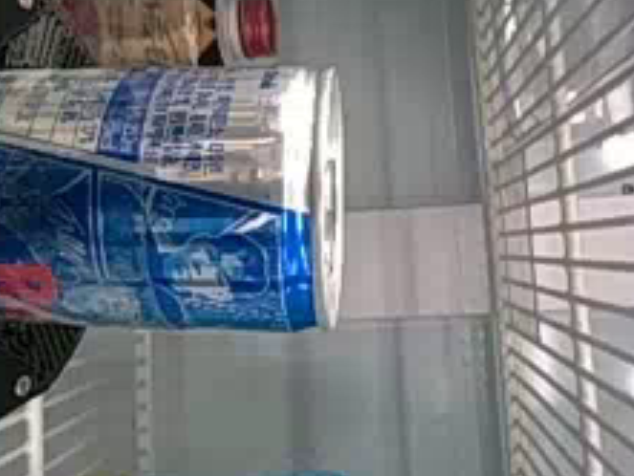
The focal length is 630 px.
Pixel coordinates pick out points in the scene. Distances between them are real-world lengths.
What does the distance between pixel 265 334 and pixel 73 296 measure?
1.349 ft

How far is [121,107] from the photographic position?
4.30 inches

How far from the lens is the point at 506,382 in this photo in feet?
1.525

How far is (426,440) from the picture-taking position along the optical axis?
19.83 inches

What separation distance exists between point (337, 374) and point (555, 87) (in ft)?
0.968

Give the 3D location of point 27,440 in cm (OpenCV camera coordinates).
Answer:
(-15.2, 10.6, 33.0)

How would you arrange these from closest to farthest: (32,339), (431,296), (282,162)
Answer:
(282,162) < (32,339) < (431,296)

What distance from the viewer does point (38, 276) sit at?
0.359 ft

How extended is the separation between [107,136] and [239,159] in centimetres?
2.5

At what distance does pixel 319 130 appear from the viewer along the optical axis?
0.104 meters

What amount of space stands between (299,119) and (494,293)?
402mm

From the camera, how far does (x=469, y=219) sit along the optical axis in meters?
0.479

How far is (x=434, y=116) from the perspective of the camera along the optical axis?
0.502 metres

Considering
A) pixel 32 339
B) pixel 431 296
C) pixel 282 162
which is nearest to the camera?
pixel 282 162

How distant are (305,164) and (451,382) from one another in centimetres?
43.2

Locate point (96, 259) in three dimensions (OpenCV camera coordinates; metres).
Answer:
(-0.037, 0.004, 0.105)

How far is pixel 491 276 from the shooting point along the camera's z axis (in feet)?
1.562

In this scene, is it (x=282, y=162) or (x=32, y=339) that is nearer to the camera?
(x=282, y=162)

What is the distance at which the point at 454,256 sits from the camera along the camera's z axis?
0.480 meters

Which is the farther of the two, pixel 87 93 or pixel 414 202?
pixel 414 202

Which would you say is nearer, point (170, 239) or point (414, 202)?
point (170, 239)

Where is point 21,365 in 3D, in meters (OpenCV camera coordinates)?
(-0.070, 0.030, 0.147)
